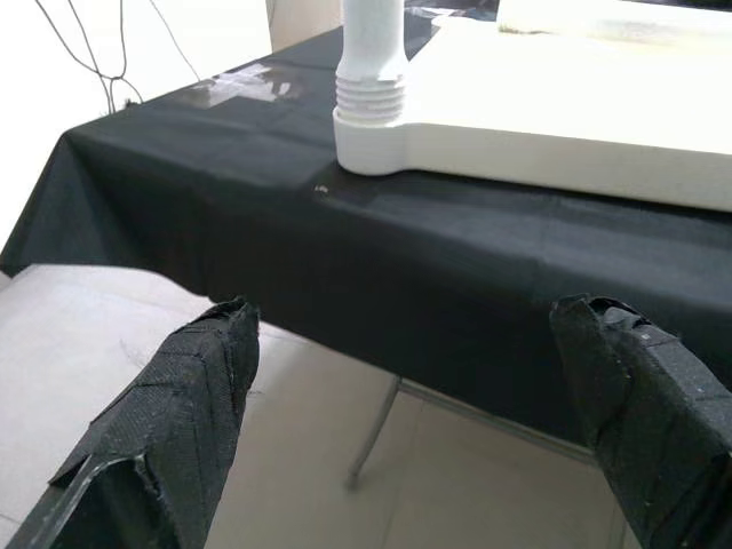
<question>What's the range from the camera to the surface at x=691, y=366?</question>
<answer>2.8 in</answer>
<question>Depth of the surface at x=241, y=94 from the viewer?</question>
<answer>18.5 in</answer>
<question>Compare the depth of the surface at x=271, y=292 and the surface at x=635, y=222. Which is farther?</question>
<answer>the surface at x=271, y=292</answer>
<question>Guess how far the surface at x=694, y=236 is from the lens.</question>
<answer>10.3 in</answer>
<question>Report the depth value at the surface at x=34, y=221.</question>
<answer>14.7 in</answer>
<question>Quick one: depth of the surface at x=501, y=34?</question>
<answer>20.3 in</answer>
<question>Checking: how far is the surface at x=271, y=292 from the surface at x=501, y=34?</question>
<answer>15.9 in</answer>
